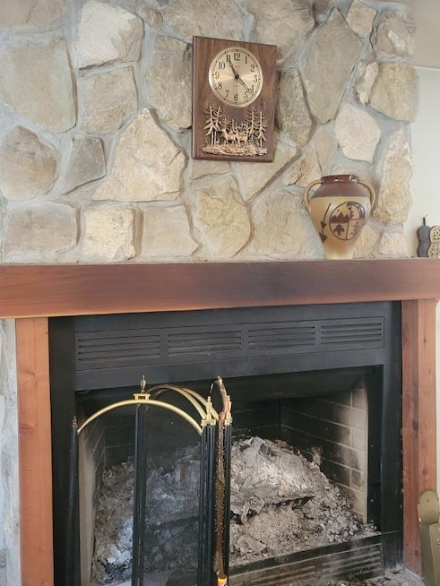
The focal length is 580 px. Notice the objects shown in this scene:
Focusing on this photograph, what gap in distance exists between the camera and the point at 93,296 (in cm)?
154

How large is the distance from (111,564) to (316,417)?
93 centimetres

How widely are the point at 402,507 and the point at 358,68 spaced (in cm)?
151

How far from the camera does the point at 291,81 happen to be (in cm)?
182

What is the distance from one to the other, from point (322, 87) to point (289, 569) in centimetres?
159

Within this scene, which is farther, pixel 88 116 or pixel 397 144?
pixel 397 144

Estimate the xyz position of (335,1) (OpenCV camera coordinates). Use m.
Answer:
(0.37, -0.94, 1.87)

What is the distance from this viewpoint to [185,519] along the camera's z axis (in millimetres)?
1506

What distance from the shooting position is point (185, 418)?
1.45 meters

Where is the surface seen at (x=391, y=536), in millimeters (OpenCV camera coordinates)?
(602, 856, 2049)

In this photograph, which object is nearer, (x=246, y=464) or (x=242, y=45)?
(x=242, y=45)

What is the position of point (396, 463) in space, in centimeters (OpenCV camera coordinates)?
(62, 60, 205)

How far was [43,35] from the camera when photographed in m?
1.55

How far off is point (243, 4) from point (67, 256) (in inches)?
36.6

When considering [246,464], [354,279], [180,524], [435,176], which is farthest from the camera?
[435,176]

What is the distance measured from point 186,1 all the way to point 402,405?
1.49 metres

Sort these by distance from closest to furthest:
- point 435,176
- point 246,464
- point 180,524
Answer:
point 180,524
point 246,464
point 435,176

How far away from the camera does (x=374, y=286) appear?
1.88 meters

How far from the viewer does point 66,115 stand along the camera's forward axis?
1.57m

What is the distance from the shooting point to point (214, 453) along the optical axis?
137 centimetres

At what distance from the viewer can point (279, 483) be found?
2195 millimetres

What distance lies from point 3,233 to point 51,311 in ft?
0.89

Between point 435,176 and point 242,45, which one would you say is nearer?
point 242,45
